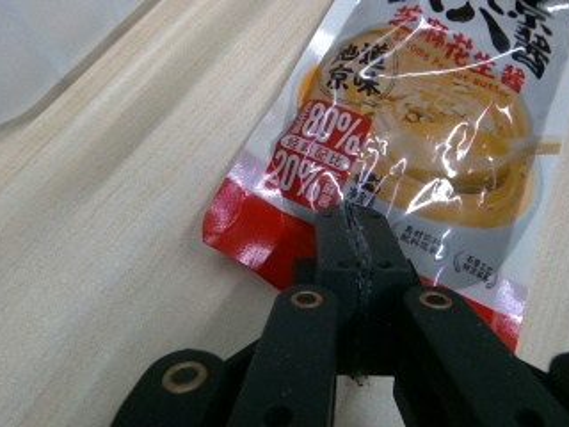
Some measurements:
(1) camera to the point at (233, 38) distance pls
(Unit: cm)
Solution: ~13.4 centimetres.
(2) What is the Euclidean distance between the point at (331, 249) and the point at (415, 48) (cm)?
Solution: ~7.3 centimetres.
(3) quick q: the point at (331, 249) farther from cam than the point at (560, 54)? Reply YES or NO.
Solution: NO.
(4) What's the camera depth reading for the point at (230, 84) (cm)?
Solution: ~12.8 centimetres.
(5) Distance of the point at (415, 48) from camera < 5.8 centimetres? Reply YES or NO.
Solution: NO.
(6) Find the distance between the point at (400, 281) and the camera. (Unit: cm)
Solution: ~6.7 centimetres.
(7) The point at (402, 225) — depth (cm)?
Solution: ~10.0 centimetres.
